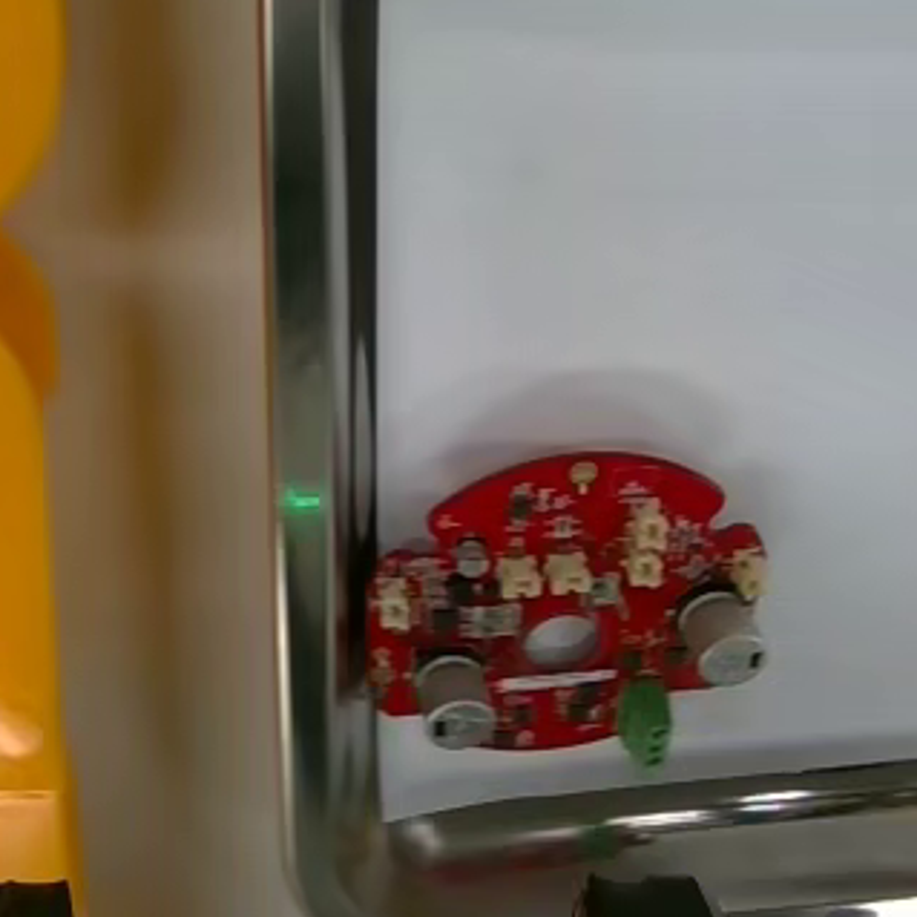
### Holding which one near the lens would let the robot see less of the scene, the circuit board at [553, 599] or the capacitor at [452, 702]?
The circuit board.

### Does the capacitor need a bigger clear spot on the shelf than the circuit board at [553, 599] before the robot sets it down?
No.

